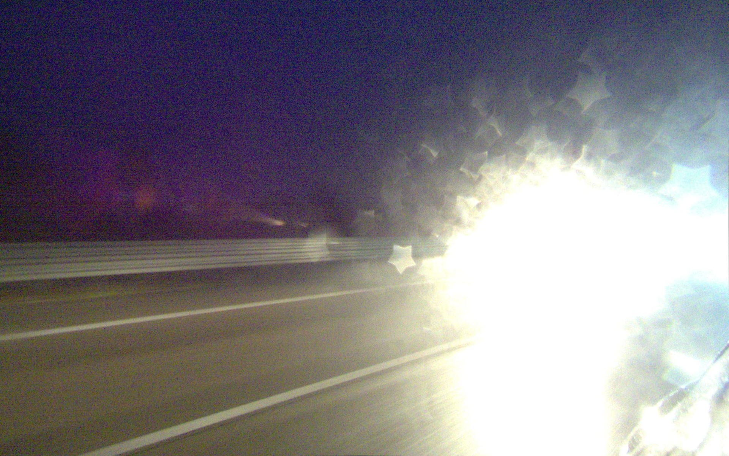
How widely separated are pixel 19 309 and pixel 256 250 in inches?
200

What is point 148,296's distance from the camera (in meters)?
8.87

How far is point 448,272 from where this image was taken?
12.3m

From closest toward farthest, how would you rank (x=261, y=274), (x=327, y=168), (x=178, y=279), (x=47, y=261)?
(x=327, y=168) → (x=47, y=261) → (x=178, y=279) → (x=261, y=274)

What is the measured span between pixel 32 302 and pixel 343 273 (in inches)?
291

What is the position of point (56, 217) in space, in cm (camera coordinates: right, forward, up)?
(-3899, 4842, 80)

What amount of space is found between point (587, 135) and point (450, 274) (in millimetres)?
9609

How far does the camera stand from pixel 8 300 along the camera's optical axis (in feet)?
23.9

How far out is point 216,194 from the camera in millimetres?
64257

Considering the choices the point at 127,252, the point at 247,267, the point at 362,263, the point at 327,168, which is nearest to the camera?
the point at 327,168

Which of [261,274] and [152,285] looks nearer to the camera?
[152,285]

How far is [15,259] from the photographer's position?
7496 mm

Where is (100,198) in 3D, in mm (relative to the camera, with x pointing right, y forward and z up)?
(-31956, 46486, 2946)

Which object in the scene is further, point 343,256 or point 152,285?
point 343,256

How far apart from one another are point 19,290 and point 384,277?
8.97m

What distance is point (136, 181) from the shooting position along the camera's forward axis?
4978 cm

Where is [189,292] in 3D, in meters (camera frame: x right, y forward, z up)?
(-4.17, 9.25, -1.61)

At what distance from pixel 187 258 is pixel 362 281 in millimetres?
4490

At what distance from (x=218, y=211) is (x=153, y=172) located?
46.5ft

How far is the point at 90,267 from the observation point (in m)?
8.31

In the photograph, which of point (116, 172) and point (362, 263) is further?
point (116, 172)

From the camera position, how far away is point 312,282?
9818 millimetres

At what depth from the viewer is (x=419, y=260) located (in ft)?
48.8
